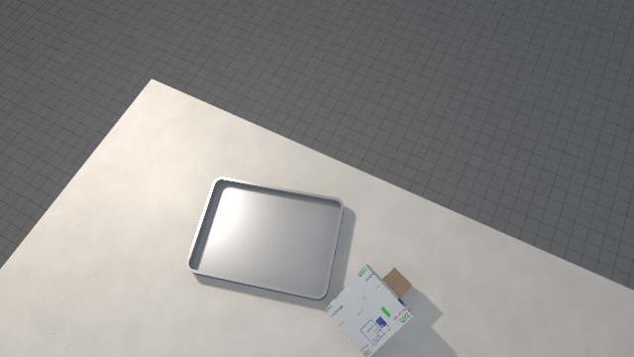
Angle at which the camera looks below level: 66°
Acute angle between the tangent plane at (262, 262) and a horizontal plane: 0°
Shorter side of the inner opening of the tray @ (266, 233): 7.0 inches
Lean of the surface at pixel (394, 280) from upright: 90°
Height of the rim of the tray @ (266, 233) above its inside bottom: 0.8 inches
